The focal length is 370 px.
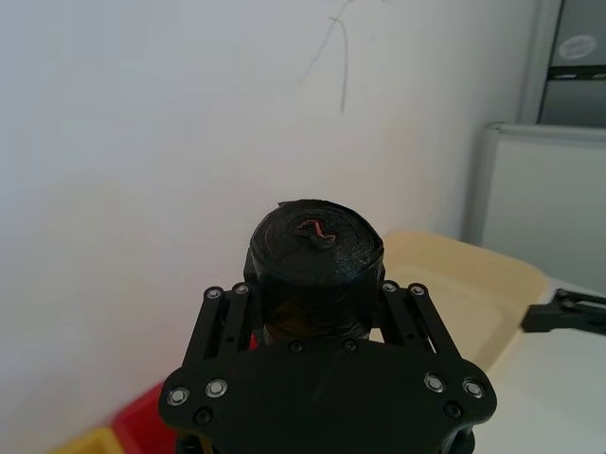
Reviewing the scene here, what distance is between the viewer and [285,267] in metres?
0.14

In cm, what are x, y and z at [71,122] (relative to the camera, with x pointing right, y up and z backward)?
(-17.1, 7.8, -27.3)

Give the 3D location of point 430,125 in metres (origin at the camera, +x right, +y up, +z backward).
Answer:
(0.235, 0.188, -0.680)

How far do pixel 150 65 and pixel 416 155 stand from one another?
50.1cm

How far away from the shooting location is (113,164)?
30.3cm

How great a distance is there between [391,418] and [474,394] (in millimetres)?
26

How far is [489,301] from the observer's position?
0.62 metres

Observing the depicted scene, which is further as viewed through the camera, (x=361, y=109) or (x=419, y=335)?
(x=361, y=109)

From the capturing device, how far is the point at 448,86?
68.4 centimetres

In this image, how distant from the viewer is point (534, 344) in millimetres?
565

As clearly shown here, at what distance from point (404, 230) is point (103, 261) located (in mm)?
562

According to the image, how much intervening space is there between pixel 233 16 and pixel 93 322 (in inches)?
11.90

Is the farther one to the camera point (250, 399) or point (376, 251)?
point (376, 251)

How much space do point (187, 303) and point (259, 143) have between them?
0.621 feet

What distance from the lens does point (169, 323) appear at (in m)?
0.38

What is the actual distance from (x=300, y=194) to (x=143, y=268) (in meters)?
0.22

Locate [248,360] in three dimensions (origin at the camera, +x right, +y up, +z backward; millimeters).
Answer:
(-16, -41, -114)

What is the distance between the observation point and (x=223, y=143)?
0.38m

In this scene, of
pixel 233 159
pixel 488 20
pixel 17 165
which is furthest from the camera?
pixel 488 20

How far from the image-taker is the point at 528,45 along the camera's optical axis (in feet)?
2.92

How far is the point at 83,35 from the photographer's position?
0.865ft

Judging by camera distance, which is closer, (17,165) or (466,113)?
(17,165)

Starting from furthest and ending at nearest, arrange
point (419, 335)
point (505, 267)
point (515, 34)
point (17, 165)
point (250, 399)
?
1. point (515, 34)
2. point (505, 267)
3. point (17, 165)
4. point (419, 335)
5. point (250, 399)
